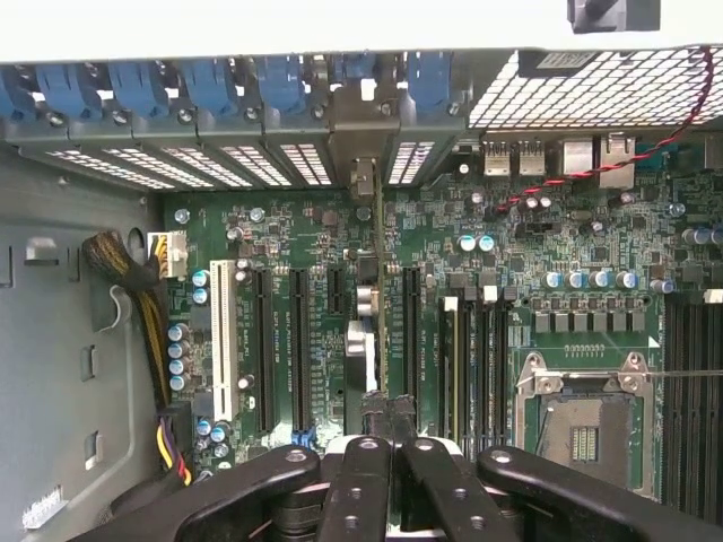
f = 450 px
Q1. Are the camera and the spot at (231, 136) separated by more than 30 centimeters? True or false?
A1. false

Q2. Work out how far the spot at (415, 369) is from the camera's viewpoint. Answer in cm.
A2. 24.4 centimeters

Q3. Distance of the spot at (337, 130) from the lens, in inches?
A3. 5.2 inches

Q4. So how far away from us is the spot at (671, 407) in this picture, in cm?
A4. 24.1 centimeters

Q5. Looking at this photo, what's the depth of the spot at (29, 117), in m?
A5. 0.132 meters

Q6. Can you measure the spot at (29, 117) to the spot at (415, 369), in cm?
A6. 19.7 centimeters

